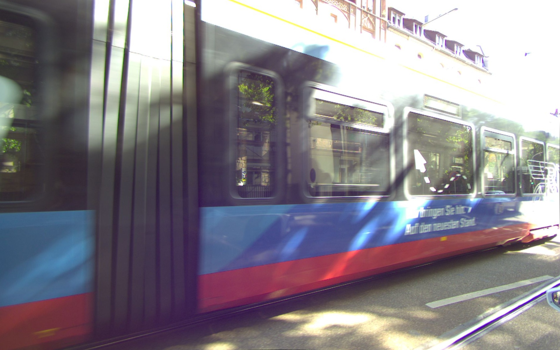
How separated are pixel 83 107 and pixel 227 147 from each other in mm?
1161

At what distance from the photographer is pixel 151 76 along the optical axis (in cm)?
226

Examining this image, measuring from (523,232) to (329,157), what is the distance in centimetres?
647

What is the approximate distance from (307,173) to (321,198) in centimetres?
30

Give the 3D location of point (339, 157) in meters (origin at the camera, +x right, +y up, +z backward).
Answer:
(0.69, 0.22, -3.41)

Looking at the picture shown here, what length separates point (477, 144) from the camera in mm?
5484

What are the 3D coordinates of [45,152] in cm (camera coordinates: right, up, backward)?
(-164, 17, -199)

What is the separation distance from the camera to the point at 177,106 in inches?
94.0

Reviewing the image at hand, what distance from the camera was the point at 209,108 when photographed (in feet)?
8.68

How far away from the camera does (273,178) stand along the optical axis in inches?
114

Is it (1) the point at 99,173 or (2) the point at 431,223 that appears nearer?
(1) the point at 99,173

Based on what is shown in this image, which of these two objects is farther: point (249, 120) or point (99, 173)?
point (249, 120)

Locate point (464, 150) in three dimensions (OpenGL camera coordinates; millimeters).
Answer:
(6160, 872, -9719)

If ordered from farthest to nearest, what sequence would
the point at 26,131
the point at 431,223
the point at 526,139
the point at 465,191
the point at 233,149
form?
the point at 526,139 > the point at 465,191 > the point at 431,223 > the point at 233,149 > the point at 26,131

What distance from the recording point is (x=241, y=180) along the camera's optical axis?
2694 mm

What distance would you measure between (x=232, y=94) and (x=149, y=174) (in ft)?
3.59

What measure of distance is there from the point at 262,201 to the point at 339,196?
987 mm

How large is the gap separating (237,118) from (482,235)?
5.28 metres

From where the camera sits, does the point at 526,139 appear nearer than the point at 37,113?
No

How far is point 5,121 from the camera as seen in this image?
1.78 metres

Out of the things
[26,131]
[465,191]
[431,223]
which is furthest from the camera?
[465,191]

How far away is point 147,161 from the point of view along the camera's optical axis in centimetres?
222

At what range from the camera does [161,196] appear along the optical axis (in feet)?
7.39
